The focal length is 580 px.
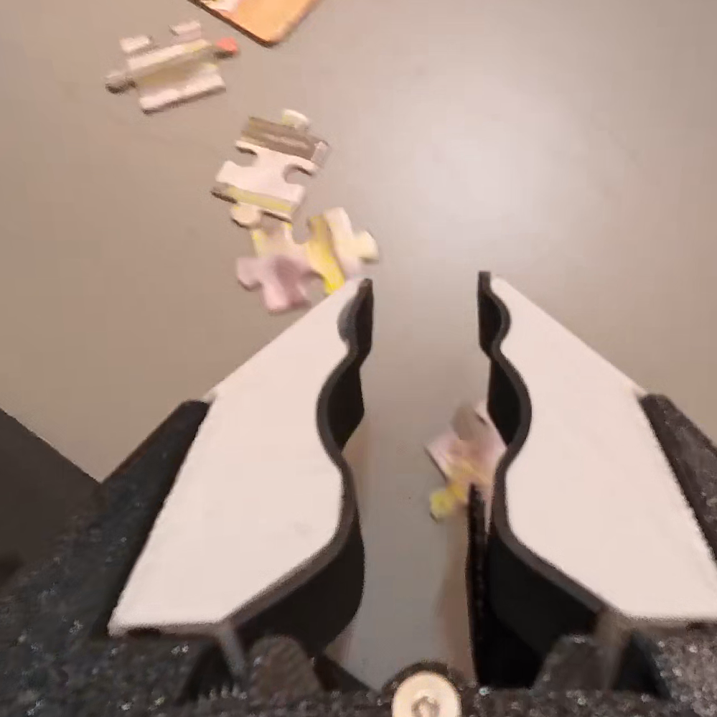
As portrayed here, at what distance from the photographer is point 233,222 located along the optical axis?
212 millimetres

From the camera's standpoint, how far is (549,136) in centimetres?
20.6

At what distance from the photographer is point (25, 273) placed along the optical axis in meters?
0.215

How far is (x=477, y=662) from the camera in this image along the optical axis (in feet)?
0.551

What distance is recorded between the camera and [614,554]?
0.066m

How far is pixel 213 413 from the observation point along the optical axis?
0.310 ft

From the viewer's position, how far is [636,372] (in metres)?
0.182
